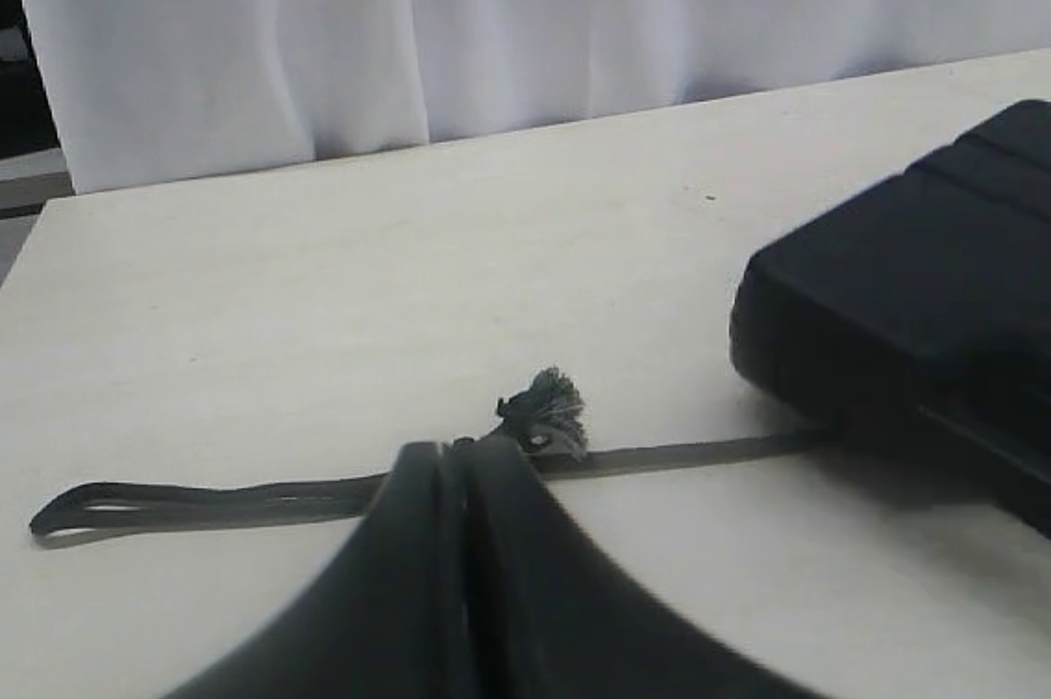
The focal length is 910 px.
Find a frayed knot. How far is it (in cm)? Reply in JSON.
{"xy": [546, 411], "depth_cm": 38.5}
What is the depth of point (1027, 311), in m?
0.301
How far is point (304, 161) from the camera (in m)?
0.657
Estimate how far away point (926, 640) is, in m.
0.297
